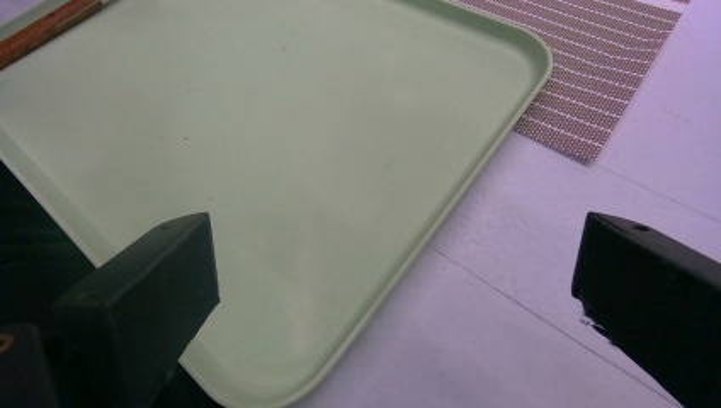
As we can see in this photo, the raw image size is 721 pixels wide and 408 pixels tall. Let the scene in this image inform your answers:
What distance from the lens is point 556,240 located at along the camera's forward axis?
0.592ft

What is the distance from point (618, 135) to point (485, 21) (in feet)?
0.362

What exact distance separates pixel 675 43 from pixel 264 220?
0.278 m

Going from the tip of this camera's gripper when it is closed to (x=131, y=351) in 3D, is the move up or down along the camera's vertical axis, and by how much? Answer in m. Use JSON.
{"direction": "down", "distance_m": 0.018}

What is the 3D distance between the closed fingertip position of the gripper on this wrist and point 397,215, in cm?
8.1

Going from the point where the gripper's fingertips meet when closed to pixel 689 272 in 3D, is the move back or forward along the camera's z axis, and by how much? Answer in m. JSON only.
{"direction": "back", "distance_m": 0.048}

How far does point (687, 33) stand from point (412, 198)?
216mm

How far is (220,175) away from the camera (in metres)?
0.217

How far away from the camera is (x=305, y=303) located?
175 mm

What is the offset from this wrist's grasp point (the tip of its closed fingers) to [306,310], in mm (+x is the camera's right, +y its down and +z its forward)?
(-34, 44, 61)

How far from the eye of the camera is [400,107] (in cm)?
22.7

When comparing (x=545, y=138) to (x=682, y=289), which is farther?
(x=545, y=138)

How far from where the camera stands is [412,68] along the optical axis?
242 millimetres

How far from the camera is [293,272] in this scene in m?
0.183

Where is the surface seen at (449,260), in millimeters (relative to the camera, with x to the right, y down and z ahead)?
(44, 28, 180)

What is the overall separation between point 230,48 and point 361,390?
0.246 metres

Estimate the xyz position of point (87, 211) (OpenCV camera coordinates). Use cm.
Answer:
(-15.9, 0.5, 21.4)

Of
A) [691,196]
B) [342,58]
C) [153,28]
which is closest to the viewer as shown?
[691,196]

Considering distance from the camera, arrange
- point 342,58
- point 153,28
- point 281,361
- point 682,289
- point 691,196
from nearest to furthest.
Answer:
point 682,289, point 281,361, point 691,196, point 342,58, point 153,28

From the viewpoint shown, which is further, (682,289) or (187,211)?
(187,211)

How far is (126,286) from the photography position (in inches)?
2.35

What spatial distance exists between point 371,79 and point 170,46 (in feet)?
0.531

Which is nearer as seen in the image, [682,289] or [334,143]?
[682,289]

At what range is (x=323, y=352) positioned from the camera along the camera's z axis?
16.3cm

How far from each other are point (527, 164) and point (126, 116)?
257 mm

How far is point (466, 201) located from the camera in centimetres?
19.5

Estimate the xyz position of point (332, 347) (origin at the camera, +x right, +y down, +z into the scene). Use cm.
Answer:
(-1.2, 6.4, 16.4)
